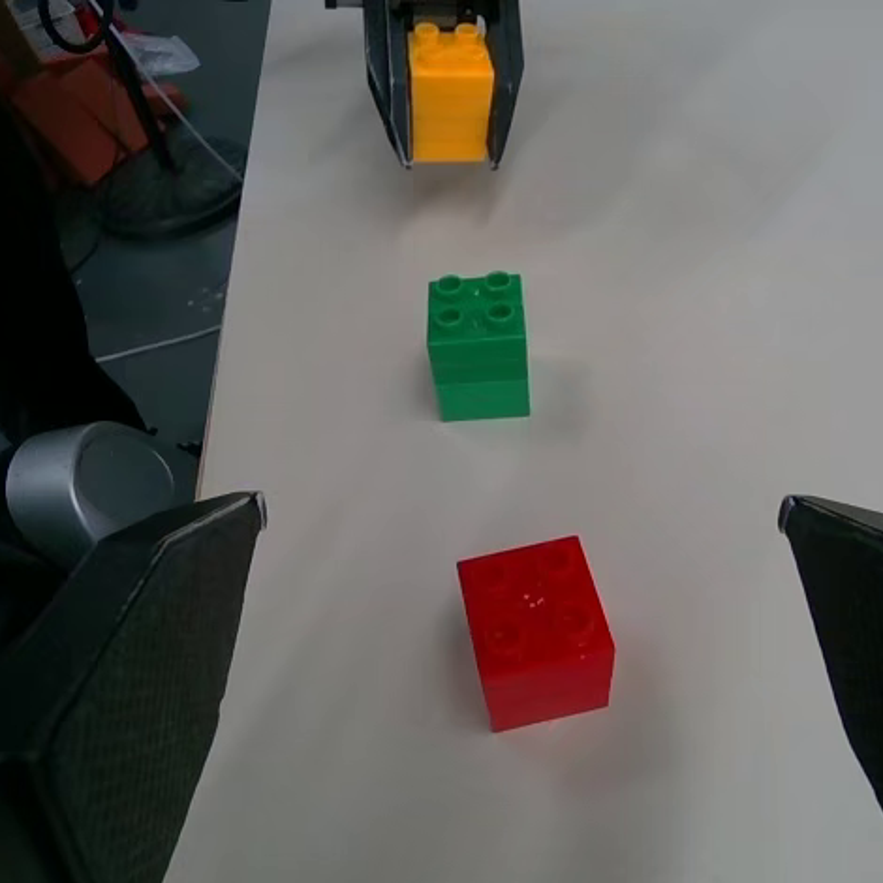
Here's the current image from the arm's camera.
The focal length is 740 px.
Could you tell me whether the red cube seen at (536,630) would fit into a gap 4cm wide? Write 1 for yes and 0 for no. 1
